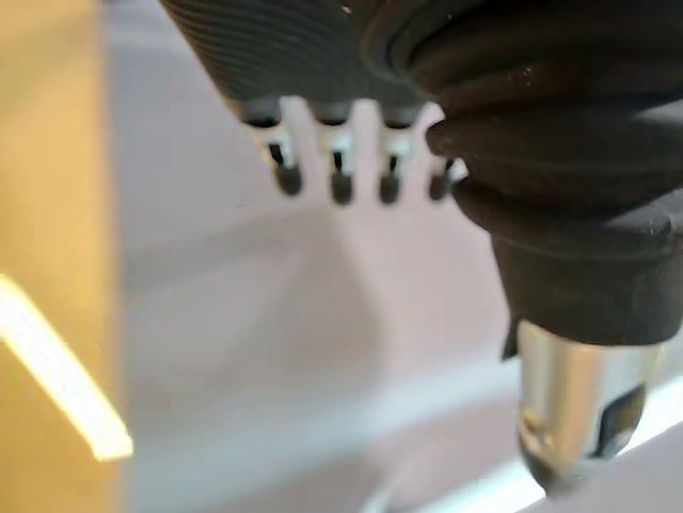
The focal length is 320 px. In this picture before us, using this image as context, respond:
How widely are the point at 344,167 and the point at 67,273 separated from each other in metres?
0.197

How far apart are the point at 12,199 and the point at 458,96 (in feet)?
0.793

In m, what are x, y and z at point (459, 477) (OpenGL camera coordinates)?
(0.162, -0.319, -0.492)

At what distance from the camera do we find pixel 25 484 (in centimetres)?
14.0

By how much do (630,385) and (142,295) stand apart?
61.9cm

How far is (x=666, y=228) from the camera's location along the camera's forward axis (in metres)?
0.055

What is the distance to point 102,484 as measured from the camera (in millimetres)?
183

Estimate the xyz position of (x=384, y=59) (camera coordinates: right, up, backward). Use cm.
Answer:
(0.7, 4.5, -7.1)

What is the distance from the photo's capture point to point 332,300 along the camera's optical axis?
1.849 ft

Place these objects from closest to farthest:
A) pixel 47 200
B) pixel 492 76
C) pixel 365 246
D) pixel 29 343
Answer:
pixel 492 76 < pixel 29 343 < pixel 47 200 < pixel 365 246

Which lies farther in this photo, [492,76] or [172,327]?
[172,327]

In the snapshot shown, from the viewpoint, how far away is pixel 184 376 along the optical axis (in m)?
0.496

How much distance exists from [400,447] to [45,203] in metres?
0.510

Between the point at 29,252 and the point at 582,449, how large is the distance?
278mm

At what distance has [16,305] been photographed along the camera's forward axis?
162 millimetres

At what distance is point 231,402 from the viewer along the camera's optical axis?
0.490m

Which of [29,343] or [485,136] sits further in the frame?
[29,343]

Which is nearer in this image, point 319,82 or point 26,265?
point 319,82

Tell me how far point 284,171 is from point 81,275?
0.172m

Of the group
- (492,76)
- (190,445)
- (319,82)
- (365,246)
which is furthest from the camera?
(365,246)

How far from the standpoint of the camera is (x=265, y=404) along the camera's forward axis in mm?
495

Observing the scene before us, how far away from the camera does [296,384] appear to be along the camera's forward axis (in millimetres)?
511

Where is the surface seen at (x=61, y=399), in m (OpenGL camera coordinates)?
(-0.156, -0.071, -0.171)
